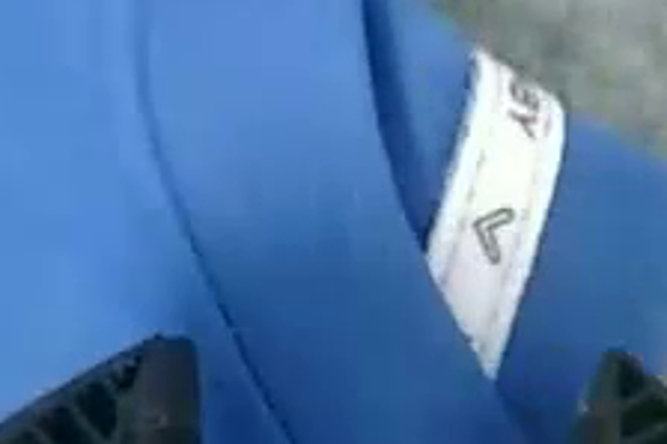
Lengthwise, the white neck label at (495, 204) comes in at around 2.6cm.
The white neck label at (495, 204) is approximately 1.1cm in width.
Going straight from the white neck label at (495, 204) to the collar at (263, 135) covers 2.5cm.
